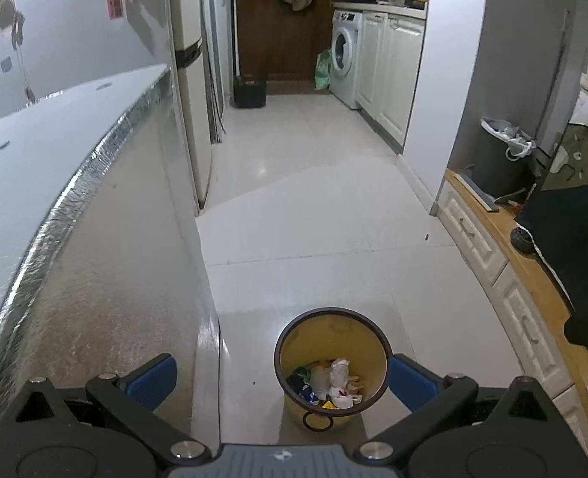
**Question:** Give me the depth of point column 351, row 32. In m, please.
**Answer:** 2.05 m.

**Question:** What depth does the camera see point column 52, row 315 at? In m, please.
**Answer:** 0.13 m.

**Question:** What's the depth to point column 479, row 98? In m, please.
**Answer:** 1.02 m.

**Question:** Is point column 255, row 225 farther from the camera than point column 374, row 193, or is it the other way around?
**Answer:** Point column 374, row 193.

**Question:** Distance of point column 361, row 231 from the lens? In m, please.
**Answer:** 1.30 m.

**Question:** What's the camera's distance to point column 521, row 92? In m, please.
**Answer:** 0.96 m.

